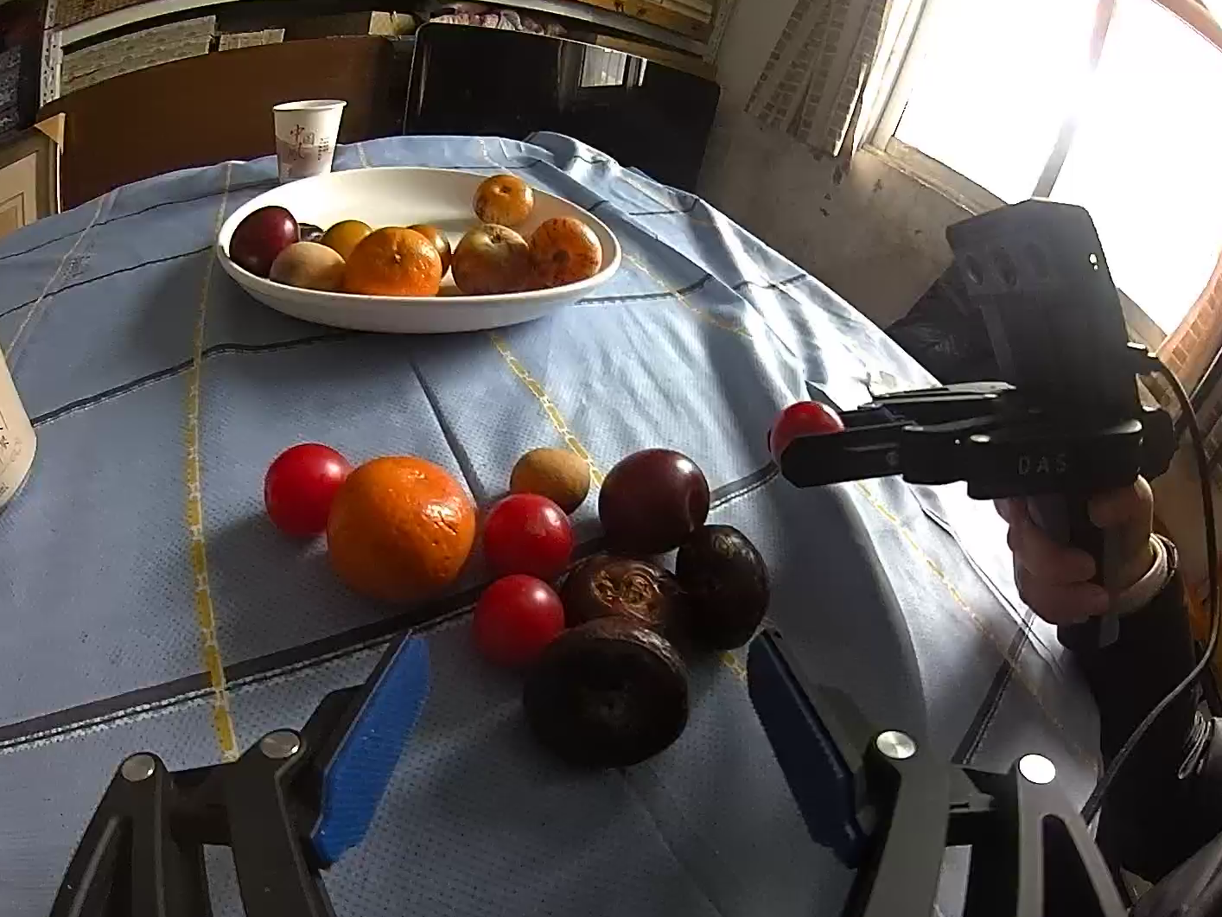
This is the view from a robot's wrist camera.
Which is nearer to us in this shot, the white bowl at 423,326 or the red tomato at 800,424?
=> The red tomato is nearer the lens.
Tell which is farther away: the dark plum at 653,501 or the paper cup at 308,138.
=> I'd go with the paper cup.
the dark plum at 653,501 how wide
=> 0.040 m wide.
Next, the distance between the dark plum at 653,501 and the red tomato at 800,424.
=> Somewhere around 0.062 m.
